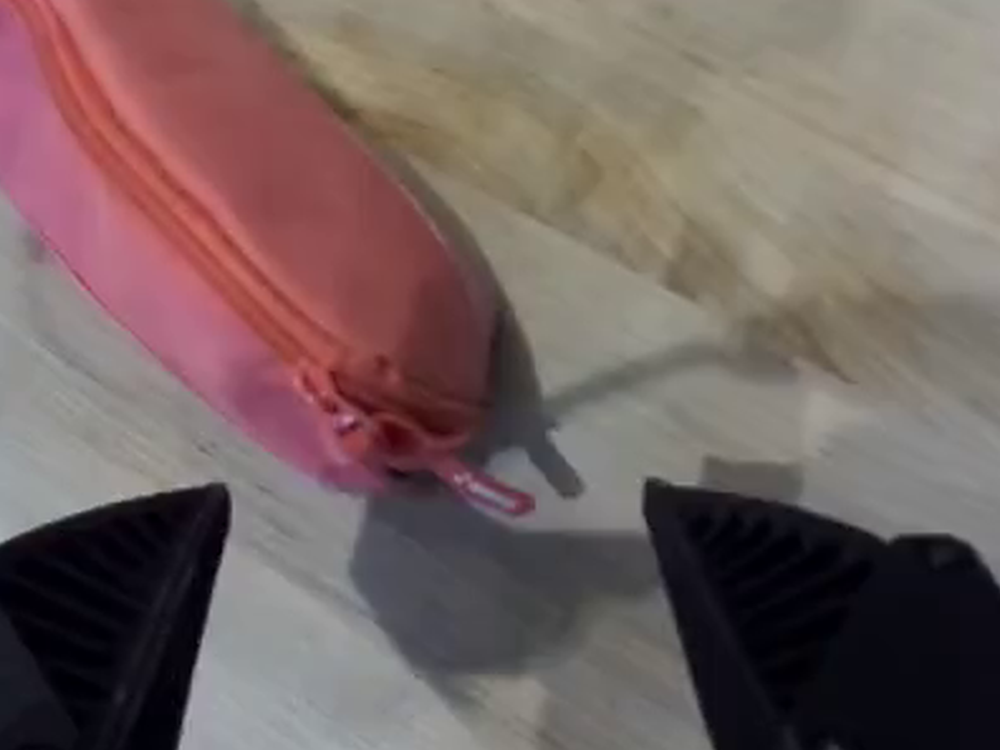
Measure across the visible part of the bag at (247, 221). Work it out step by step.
Actual size ≈ 7.6 cm
Endpoints: (129, 330), (347, 130)
Size in pixels = √((347 - 129)² + (330 - 130)²) = 296 px
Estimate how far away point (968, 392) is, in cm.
23.5
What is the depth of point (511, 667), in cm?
27.8
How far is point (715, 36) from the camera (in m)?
0.25
